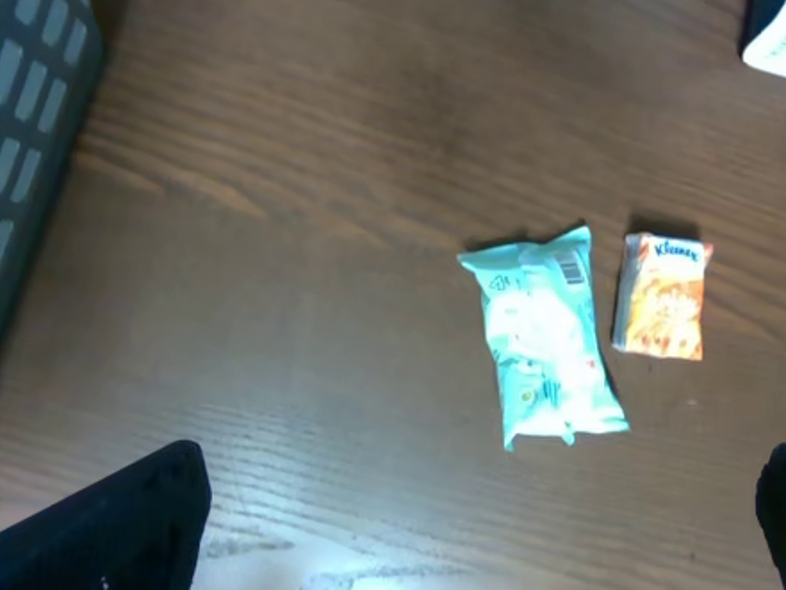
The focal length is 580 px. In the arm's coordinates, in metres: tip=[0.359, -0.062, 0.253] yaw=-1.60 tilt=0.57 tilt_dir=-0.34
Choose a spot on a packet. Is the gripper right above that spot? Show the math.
Packet: at (663, 261)
Where the gripper would land: (392, 361)
Offset right in the image ≈ 0.157 m
Offset up in the image ≈ 0.063 m
Image right, in the arm's axes = (cos(yaw), sin(yaw)) = (cos(-1.60), sin(-1.60)) = (-0.029, -1.000)
Image up, in the arm's axes = (-sin(yaw), cos(yaw)) = (1.000, -0.029)
Move = offset right × image right + offset up × image up = 0.157 × (-0.029, -1.000) + 0.063 × (1.000, -0.029) = (0.058, -0.159) m
Goal = tip + move = (0.359, -0.062) + (0.058, -0.159) = (0.417, -0.221) m
Distance to move = √(0.058² + (-0.159)²) = 0.169 m
Lined up (within 0.02 m)? 0.169 ≥ 0.02, so no
